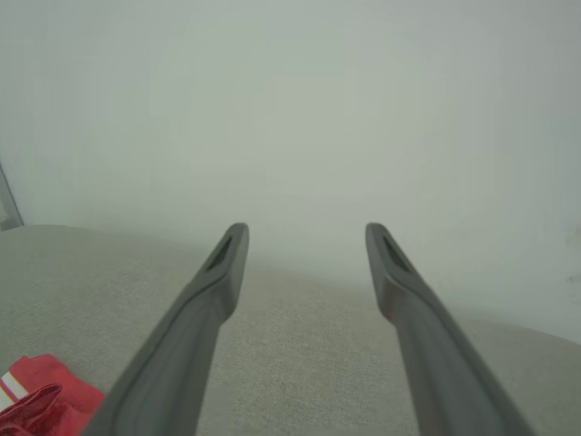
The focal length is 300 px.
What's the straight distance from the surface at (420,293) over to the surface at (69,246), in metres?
Roughly 0.658 m.
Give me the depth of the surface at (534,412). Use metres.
That's 0.284 m.
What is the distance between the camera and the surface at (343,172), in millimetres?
About 544 mm from the camera.
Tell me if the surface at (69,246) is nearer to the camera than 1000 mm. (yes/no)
yes
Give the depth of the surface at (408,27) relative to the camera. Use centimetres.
Estimated at 43.3 cm.
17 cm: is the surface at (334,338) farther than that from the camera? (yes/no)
yes
